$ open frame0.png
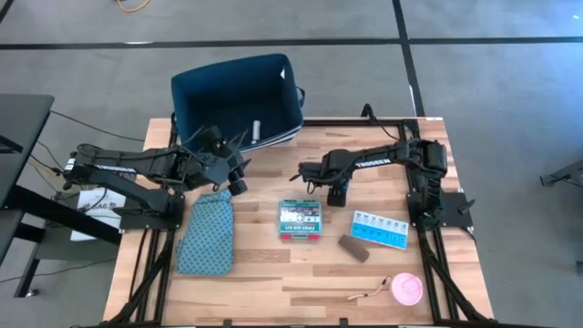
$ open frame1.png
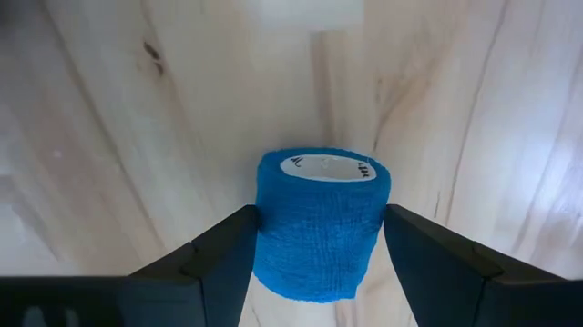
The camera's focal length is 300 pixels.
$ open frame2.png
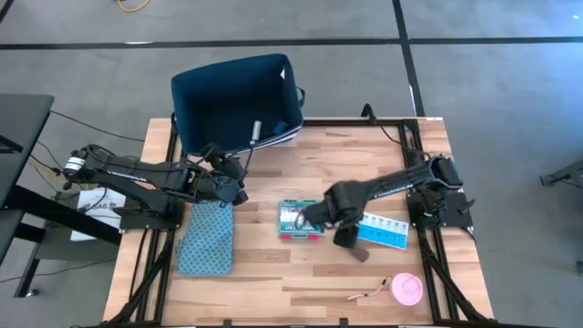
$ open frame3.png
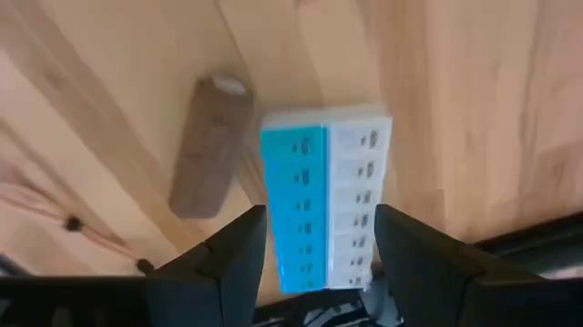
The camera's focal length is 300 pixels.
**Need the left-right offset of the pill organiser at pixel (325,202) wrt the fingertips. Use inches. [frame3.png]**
Right: 0.6 inches

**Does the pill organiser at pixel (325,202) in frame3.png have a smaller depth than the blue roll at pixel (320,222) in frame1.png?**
No

